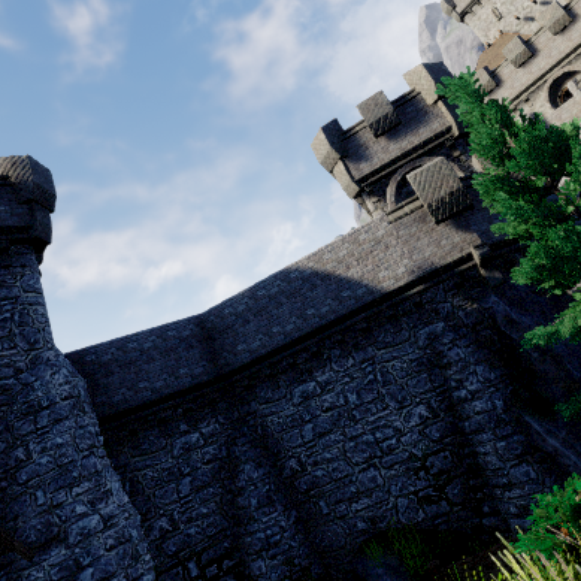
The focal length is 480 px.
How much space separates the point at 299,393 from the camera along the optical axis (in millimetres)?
18087

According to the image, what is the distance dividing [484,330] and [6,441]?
572 inches

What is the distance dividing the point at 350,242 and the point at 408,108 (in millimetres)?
8274

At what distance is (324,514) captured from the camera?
17.4 meters

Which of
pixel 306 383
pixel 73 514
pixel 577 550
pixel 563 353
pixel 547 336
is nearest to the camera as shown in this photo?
pixel 577 550

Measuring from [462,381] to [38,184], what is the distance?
15547mm

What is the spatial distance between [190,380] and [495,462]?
33.7ft

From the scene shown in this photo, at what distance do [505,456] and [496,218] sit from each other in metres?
7.38

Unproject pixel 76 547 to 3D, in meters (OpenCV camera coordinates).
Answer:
(-5.37, 6.31, 12.69)

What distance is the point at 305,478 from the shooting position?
1775 centimetres

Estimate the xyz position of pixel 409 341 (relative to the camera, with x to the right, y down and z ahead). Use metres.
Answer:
(4.01, 1.60, 16.80)

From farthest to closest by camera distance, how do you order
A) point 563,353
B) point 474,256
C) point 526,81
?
point 526,81 → point 474,256 → point 563,353

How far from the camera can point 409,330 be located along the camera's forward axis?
1683 cm

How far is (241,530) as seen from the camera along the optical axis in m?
17.2

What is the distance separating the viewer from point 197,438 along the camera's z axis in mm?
18131

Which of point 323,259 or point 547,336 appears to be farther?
point 323,259

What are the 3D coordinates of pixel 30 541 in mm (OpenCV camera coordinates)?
(-6452, 6104, 12472)

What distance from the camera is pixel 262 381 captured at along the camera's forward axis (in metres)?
18.7

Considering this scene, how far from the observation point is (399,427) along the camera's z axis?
16735 millimetres

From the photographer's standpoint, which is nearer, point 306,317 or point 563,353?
point 563,353

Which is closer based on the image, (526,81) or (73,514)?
(73,514)

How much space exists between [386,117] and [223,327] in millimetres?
11805

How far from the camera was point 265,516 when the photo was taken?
668 inches
